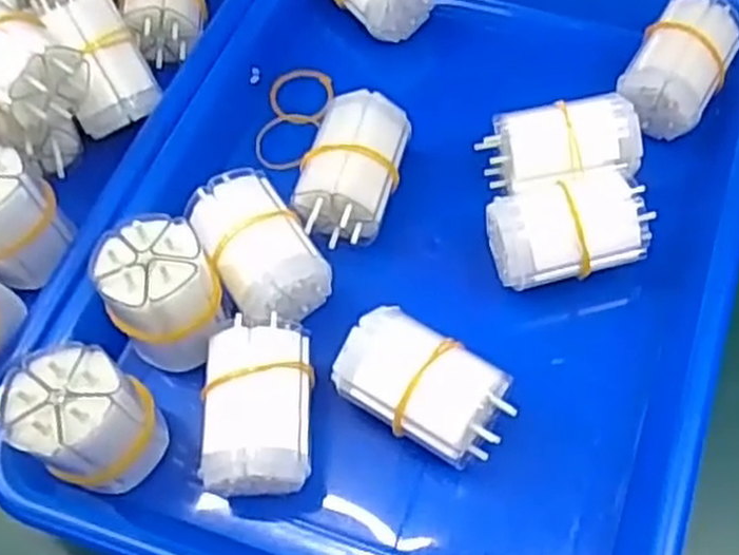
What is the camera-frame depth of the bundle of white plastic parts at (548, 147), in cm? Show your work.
Opposite edges: (473, 148), (639, 122)
Actual size across the view ≈ 7.3 cm
Apparent size = √((639 − 473)² + (148 − 122)²) = 168 px
Focal length ≈ 820 px
Distance from the camera = focal length × actual size / apparent size = 820 × 7.3 / 168 = 35.6 cm
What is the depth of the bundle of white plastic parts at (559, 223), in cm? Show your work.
Opposite edges: (492, 257), (655, 213)
Actual size across the view ≈ 7.0 cm
Apparent size = √((655 − 492)² + (257 − 213)²) = 169 px
Distance from the camera = focal length × actual size / apparent size = 820 × 7.0 / 169 = 34.0 cm
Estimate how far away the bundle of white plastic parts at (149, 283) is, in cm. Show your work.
Opposite edges: (123, 221), (201, 365)
Actual size across the view ≈ 6.3 cm
Apparent size = √((201 − 123)² + (365 − 221)²) = 164 px
Distance from the camera = focal length × actual size / apparent size = 820 × 6.3 / 164 = 31.5 cm
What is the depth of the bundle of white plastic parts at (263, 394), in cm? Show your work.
Opposite edges: (273, 313), (266, 494)
Actual size across the view ≈ 6.8 cm
Apparent size = √((273 − 266)² + (494 − 313)²) = 181 px
Distance from the camera = focal length × actual size / apparent size = 820 × 6.8 / 181 = 30.8 cm
